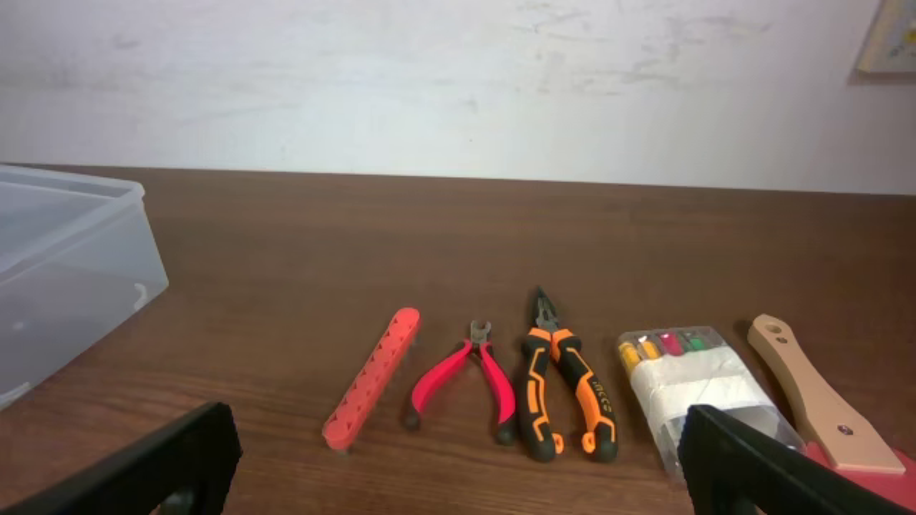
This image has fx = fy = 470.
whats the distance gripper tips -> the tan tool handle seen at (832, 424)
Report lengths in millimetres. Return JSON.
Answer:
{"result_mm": 287}
